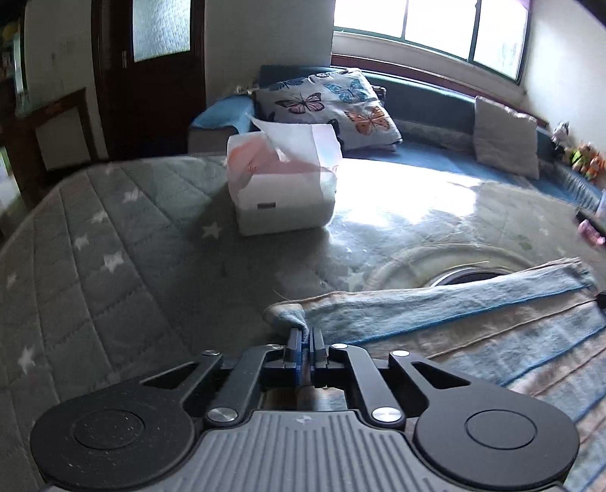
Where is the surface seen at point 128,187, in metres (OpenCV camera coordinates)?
(-0.231, -0.103, 0.305)

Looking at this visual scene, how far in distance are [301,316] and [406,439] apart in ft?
0.439

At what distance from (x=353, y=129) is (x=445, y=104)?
78.7 cm

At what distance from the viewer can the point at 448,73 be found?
1.790m

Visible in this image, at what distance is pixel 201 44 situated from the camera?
123.3 cm

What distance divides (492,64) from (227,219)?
10.196ft

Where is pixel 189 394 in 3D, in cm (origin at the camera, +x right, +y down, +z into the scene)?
(-3.1, 3.5, 6.6)

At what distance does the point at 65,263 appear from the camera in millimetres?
204

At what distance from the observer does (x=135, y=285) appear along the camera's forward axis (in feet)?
0.645

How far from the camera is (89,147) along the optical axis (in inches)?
61.41

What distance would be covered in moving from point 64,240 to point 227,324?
0.232m

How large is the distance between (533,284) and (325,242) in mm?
229

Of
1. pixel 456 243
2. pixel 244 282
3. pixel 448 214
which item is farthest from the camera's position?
pixel 448 214

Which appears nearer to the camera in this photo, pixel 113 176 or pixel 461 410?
pixel 461 410

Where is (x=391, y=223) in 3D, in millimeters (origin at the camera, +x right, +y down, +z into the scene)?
(89, -44, 277)

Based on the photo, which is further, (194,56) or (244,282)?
(194,56)

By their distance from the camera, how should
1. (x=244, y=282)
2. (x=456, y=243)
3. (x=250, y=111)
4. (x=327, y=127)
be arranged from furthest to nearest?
(x=250, y=111) > (x=456, y=243) > (x=327, y=127) > (x=244, y=282)

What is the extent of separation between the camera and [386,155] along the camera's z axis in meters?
1.256

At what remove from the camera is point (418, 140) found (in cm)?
152.2

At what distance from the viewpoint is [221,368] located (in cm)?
9.3

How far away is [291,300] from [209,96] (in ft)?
5.838

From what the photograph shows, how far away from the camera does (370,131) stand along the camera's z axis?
1202 mm

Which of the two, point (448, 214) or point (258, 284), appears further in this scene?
point (448, 214)
